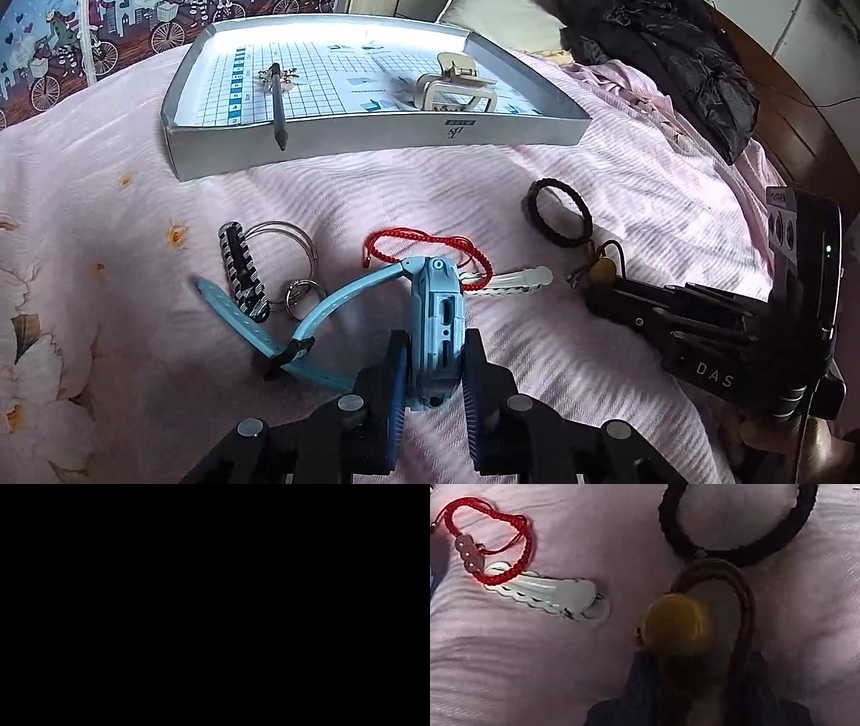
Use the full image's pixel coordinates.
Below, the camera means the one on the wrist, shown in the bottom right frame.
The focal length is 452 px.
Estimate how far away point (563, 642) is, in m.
0.134
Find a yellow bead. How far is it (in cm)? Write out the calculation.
Position in the image: (678, 625)
Endpoints: (641, 625), (711, 625)
Apparent size = 711 - 641 = 70 px
True size: about 1.7 cm
Distance = focal length * true size / apparent size = 452 * 1.7 / 70 = 11.0 cm
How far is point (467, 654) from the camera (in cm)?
13.6
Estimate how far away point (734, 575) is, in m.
0.129
